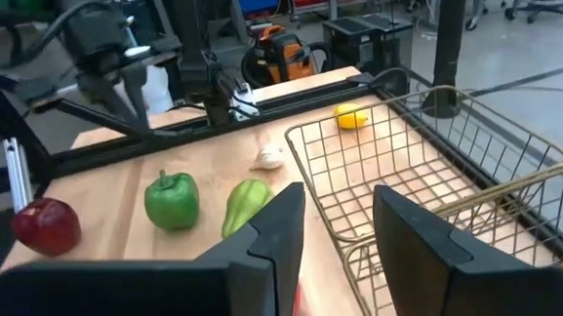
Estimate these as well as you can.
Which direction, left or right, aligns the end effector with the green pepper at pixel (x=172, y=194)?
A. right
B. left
B. left
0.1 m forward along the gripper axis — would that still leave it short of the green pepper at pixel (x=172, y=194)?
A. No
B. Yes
B. Yes
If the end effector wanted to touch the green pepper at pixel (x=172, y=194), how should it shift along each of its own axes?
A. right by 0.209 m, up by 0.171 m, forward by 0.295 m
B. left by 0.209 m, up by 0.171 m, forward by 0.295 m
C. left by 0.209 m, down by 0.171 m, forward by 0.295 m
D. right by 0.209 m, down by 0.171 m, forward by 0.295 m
C. left by 0.209 m, down by 0.171 m, forward by 0.295 m
